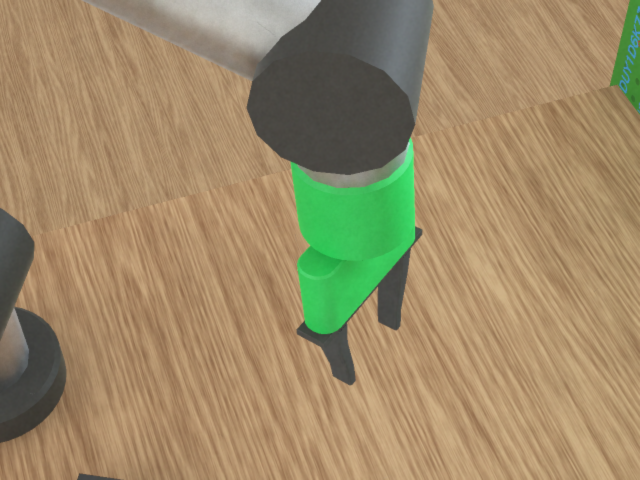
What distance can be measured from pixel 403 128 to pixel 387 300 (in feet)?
0.815

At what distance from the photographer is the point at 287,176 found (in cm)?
113.5

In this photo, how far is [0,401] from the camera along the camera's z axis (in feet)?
3.075

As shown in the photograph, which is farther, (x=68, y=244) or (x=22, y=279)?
(x=68, y=244)

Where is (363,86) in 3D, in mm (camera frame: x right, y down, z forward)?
(22, -78, 612)

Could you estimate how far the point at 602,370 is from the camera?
0.991 meters

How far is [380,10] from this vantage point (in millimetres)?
626

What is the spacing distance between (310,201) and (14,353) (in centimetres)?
33.8

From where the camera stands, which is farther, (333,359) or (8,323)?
(8,323)

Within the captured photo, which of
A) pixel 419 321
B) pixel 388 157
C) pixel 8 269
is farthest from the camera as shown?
pixel 419 321

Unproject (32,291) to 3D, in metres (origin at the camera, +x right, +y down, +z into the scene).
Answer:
(-0.252, 0.045, 1.051)

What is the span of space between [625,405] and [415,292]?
20.1 centimetres

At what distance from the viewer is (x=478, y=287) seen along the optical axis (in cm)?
104.8

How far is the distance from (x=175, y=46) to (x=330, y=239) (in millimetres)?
1709

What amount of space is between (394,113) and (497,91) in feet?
5.543

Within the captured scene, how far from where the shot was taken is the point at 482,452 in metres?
0.943

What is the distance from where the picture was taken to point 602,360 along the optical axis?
997 mm

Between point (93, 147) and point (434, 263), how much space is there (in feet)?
4.104

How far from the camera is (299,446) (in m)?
0.948

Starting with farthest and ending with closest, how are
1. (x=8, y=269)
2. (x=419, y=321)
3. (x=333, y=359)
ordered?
(x=419, y=321) > (x=8, y=269) > (x=333, y=359)

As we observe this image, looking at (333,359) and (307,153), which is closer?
(307,153)

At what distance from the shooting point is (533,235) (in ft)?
3.559

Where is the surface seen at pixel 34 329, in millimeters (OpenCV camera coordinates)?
(-234, 73, 981)
